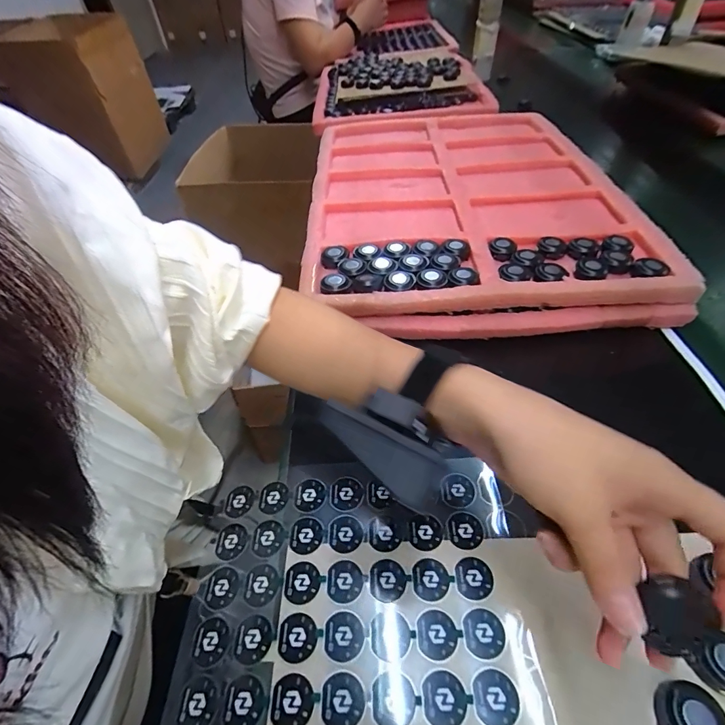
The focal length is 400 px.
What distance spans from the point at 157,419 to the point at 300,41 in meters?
1.560

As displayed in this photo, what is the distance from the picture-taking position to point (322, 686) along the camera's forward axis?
220 millimetres

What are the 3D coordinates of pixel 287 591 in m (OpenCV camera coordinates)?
(-0.048, 0.146, 0.254)

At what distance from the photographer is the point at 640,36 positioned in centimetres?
110.2

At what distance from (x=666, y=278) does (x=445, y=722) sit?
38.4 cm

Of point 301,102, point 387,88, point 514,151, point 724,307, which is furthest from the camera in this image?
point 301,102

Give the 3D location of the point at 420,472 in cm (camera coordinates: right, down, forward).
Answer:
(2.7, 5.1, 18.3)

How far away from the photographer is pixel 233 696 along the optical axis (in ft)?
0.729

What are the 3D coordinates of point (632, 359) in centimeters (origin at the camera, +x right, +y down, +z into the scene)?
(26.8, -0.3, 39.3)

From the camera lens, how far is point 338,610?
244mm

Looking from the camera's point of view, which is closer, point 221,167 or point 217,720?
point 217,720

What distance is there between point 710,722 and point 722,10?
1.962 meters

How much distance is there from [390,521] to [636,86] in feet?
3.595

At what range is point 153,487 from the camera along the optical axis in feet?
0.844

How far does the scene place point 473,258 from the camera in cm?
41.1

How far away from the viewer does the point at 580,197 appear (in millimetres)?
486

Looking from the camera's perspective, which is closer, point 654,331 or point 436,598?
point 436,598

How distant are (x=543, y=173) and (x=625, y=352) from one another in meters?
0.284

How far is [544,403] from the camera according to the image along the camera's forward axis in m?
0.185

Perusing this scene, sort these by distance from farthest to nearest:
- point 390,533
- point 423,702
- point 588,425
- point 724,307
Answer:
point 724,307, point 390,533, point 423,702, point 588,425

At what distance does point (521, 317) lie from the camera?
0.372 m

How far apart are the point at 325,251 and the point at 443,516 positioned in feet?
0.953

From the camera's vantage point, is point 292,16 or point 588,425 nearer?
point 588,425
